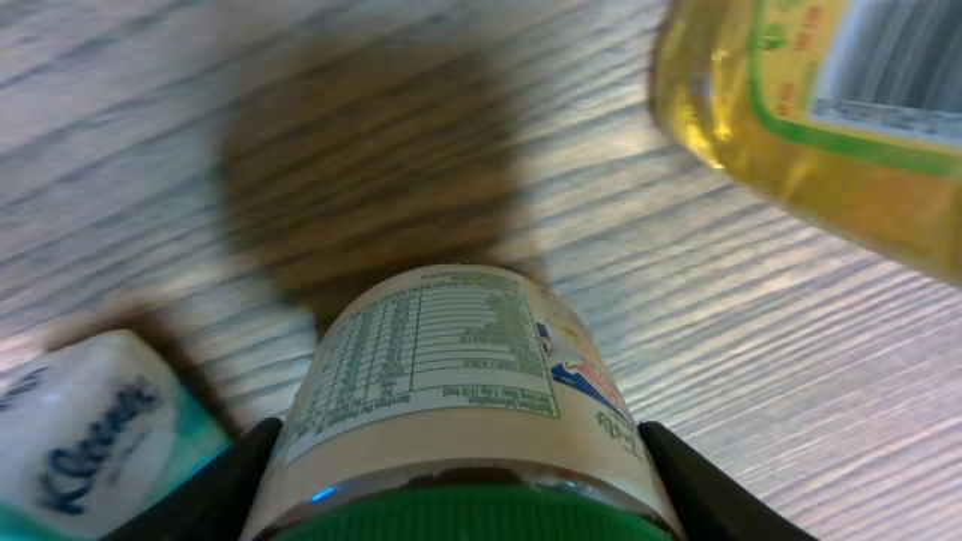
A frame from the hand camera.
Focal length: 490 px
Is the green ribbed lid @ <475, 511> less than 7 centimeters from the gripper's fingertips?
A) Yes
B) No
A
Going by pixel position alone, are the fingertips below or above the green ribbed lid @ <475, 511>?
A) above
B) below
A
